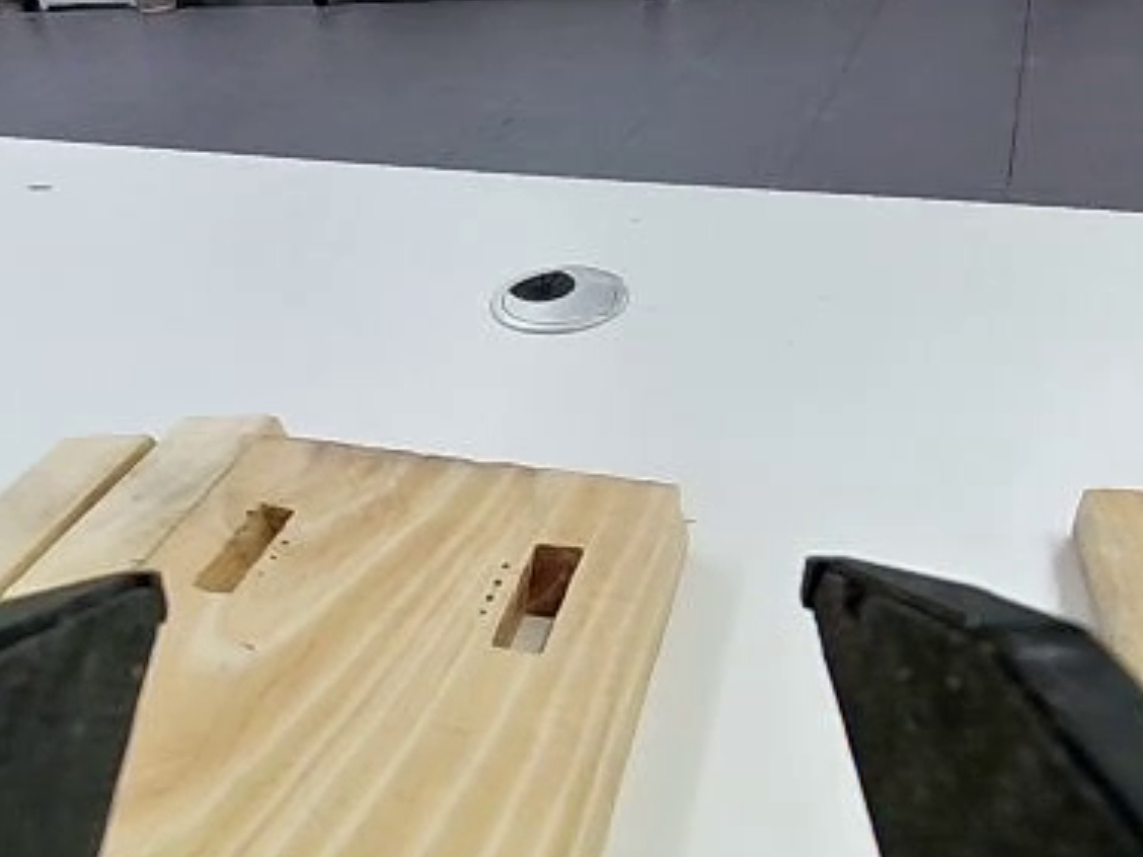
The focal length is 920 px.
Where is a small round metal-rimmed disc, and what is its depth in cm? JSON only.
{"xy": [563, 299], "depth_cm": 37.8}
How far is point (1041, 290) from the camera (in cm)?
33.5
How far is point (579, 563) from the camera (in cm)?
22.7
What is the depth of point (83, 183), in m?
0.557
